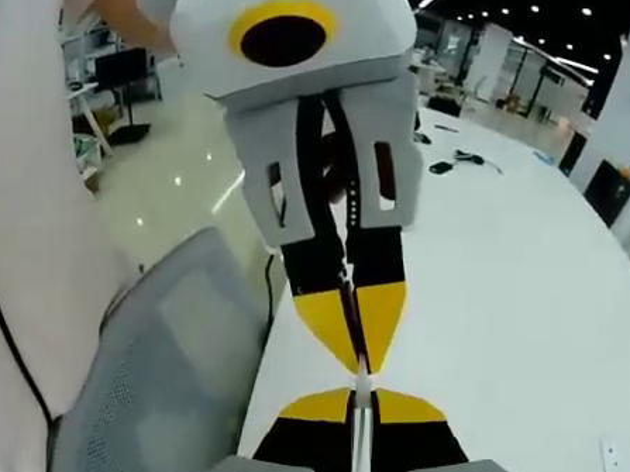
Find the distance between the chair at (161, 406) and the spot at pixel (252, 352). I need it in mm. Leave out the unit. 161
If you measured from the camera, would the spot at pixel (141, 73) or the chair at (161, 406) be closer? chair at (161, 406)
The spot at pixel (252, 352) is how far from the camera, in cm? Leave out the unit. 37.7
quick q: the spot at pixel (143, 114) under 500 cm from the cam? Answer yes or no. yes
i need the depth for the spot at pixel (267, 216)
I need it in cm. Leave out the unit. 12.7
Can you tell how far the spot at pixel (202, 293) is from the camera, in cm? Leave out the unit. 32.6
